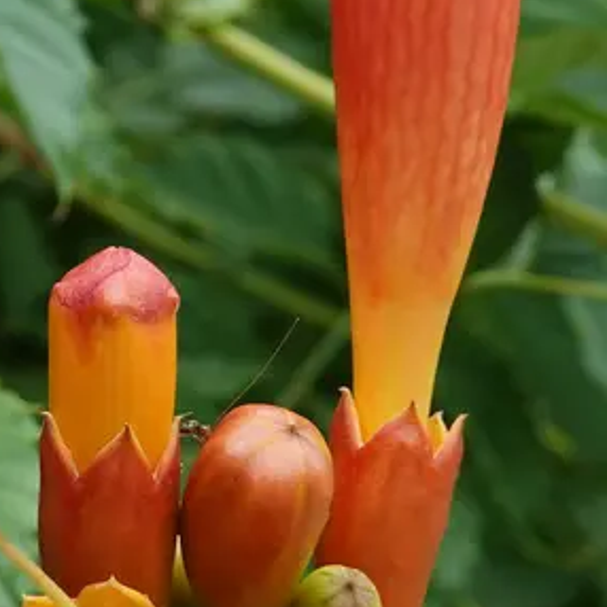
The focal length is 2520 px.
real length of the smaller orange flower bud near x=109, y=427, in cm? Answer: 2.5 cm
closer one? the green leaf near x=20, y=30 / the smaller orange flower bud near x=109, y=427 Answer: the smaller orange flower bud
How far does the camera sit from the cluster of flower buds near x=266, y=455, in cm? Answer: 19.5 cm
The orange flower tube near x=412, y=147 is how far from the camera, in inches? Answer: 8.0 in
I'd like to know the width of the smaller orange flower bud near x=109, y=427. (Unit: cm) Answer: 1.0 cm
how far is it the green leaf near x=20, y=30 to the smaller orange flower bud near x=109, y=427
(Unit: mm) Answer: 113 mm
